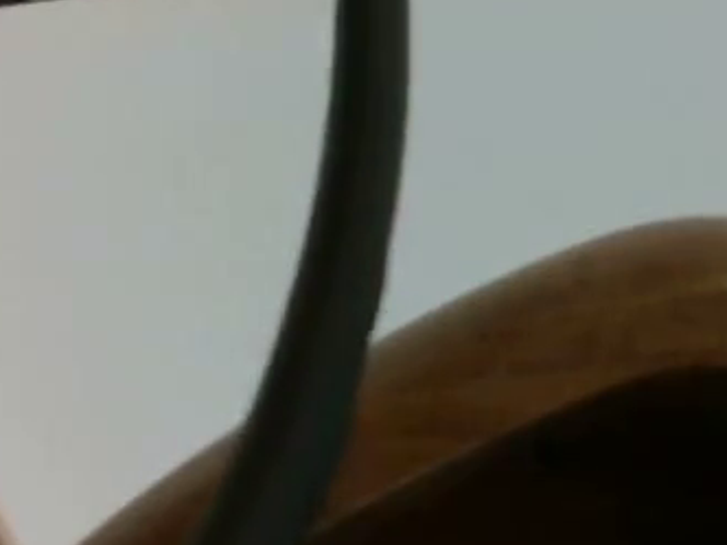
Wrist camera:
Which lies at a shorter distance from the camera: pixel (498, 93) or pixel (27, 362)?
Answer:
pixel (498, 93)
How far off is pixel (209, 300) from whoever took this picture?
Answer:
42.4 cm
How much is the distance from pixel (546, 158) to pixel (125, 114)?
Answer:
12.8 cm
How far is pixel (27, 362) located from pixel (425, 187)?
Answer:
15.0 cm
